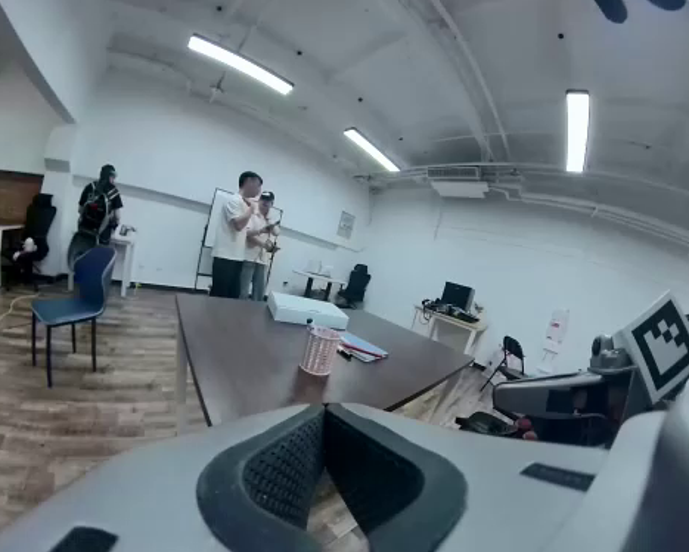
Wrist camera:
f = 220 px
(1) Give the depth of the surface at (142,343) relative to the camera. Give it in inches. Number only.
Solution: 55.4
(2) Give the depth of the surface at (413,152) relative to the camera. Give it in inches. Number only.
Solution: 152.2
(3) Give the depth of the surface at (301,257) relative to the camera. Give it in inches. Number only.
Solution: 172.0
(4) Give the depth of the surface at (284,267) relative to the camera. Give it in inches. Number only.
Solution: 163.2
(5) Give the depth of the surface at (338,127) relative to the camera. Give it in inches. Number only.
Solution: 136.3
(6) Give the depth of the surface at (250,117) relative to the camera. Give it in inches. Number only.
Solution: 122.6
